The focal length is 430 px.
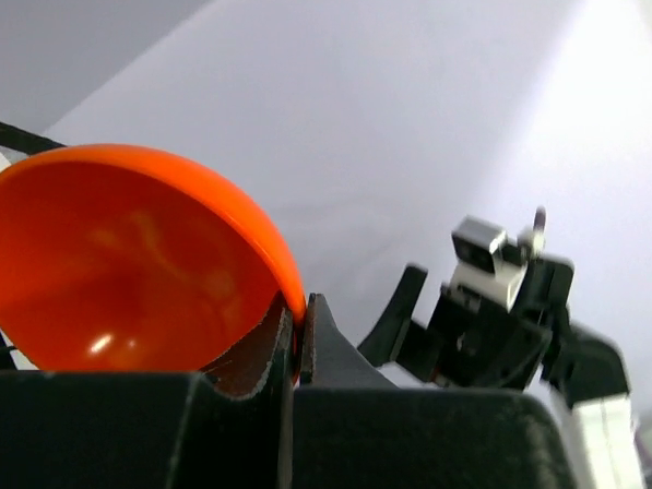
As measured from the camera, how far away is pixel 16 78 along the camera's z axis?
1.615ft

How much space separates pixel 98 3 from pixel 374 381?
0.552 m

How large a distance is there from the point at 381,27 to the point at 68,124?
485 millimetres

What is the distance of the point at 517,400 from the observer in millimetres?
33

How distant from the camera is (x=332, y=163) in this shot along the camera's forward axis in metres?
0.650

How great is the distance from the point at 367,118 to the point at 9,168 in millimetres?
553

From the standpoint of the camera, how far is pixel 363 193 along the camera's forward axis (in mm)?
661

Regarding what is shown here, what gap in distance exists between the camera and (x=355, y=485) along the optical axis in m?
0.029

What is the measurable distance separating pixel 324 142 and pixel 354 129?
0.157 feet

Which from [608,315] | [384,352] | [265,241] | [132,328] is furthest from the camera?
[608,315]

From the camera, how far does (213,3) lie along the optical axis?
60.0cm

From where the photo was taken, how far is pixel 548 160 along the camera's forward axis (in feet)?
2.147

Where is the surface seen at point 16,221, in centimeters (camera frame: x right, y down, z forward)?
(-10.7, -0.8, 14.5)

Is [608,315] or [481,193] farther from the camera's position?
[608,315]

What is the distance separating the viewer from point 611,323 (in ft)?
2.354

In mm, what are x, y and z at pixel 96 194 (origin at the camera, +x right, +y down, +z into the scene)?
(-83, -18, 152)

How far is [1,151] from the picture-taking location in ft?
1.991

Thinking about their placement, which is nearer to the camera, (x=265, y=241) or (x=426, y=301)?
(x=265, y=241)

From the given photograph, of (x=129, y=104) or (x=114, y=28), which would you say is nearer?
(x=114, y=28)

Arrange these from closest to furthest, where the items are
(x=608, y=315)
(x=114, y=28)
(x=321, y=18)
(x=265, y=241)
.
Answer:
(x=265, y=241) → (x=114, y=28) → (x=321, y=18) → (x=608, y=315)

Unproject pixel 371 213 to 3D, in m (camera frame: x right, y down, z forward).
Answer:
(0.071, -0.048, 0.668)

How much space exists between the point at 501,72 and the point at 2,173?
25.53 inches

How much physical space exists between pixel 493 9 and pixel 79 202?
0.638 meters
